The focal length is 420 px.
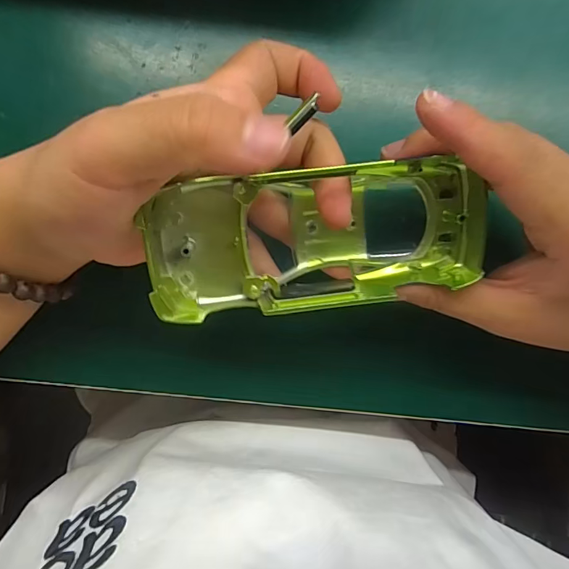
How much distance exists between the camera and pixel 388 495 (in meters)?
0.223

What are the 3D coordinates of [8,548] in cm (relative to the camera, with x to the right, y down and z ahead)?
(-13.5, 12.9, 20.5)

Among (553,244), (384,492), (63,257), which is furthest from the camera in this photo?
(384,492)

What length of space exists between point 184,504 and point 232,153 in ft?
0.539

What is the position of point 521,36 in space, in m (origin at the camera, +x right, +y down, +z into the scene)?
(0.128, -0.133, 0.226)

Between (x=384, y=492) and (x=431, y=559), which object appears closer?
(x=431, y=559)

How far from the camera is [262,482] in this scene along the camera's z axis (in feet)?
0.695

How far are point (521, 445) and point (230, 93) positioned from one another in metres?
0.550

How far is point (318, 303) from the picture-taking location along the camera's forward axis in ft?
0.540

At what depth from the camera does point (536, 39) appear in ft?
0.743

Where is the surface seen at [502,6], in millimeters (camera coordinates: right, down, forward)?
(116, -148, 223)

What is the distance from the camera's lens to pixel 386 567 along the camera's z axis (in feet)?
0.584

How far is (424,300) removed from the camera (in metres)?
0.185

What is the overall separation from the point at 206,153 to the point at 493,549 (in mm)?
232

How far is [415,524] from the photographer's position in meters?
0.199

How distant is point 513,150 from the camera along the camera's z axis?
13.8cm

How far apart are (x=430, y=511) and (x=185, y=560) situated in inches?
4.84

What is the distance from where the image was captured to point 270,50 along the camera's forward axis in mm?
160

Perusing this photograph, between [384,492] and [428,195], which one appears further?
[384,492]

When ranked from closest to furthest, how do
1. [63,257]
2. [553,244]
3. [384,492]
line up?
[553,244] < [63,257] < [384,492]

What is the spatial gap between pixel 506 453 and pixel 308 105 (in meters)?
0.544

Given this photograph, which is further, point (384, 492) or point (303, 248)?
point (384, 492)

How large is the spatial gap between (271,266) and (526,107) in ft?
0.551
